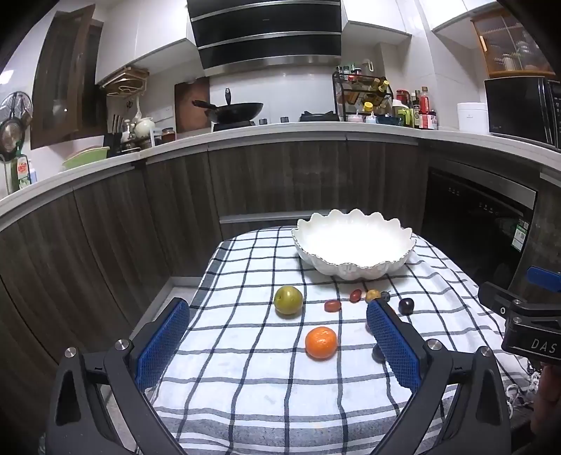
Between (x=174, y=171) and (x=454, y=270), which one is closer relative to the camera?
(x=454, y=270)

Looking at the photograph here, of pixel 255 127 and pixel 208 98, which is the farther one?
pixel 208 98

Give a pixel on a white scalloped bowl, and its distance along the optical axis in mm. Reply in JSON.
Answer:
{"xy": [352, 245], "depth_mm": 530}

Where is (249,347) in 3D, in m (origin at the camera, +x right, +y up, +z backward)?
(-0.042, -0.159, -0.283)

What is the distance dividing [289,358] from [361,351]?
4.01 inches

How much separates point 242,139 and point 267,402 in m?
0.872

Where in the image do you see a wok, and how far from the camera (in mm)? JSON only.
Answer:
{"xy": [235, 110], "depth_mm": 918}

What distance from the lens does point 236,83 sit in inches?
44.97

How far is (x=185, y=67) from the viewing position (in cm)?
105.3

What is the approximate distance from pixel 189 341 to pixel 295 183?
29.53 inches

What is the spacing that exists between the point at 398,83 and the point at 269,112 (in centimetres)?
89.6

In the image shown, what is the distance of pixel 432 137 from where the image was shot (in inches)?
25.49

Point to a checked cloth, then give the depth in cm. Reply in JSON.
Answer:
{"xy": [245, 367], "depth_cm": 25.0}

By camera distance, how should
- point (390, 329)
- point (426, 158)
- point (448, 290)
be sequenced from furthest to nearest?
point (426, 158), point (448, 290), point (390, 329)

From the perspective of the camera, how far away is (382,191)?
34.60 inches

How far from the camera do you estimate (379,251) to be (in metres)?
0.487

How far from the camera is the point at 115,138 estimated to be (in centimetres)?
98.1

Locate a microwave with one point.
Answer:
[519,108]

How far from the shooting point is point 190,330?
1.024 ft

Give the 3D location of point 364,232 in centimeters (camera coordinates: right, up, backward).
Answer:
(23.5, 1.5, -54.9)

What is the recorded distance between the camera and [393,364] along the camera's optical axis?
69 millimetres

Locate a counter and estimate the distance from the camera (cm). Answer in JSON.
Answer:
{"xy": [280, 134], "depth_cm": 80.3}

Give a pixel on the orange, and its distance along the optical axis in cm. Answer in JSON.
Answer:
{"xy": [320, 343], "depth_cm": 24.8}
